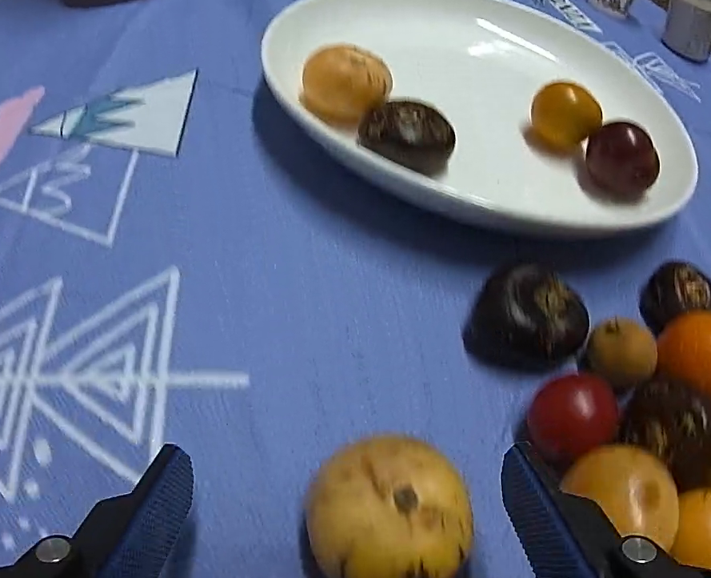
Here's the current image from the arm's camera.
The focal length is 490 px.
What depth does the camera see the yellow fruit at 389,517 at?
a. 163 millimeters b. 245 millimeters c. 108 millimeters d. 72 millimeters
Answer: c
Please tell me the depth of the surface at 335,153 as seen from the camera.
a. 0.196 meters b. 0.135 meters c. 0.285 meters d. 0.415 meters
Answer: a
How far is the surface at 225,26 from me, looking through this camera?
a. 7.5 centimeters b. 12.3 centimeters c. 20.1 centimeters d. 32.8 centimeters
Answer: d
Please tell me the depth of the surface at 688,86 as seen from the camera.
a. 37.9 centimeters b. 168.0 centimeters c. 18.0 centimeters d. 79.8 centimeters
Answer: a
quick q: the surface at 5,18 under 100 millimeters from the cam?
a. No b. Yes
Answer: a
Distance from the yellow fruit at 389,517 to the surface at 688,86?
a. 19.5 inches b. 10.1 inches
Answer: a
